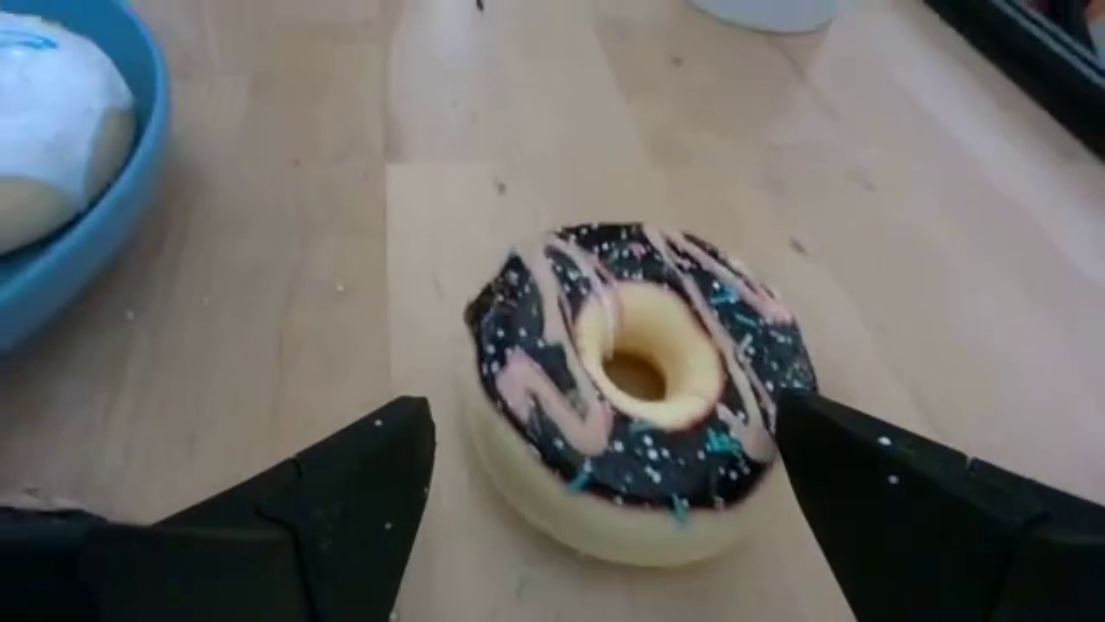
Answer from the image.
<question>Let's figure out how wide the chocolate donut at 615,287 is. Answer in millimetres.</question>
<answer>Roughly 61 millimetres</answer>
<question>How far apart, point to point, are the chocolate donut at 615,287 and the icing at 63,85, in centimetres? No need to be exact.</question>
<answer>Roughly 13 centimetres</answer>
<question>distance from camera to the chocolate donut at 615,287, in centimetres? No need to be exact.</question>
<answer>Roughly 11 centimetres</answer>
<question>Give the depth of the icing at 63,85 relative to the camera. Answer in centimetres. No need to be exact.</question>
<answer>Roughly 12 centimetres</answer>
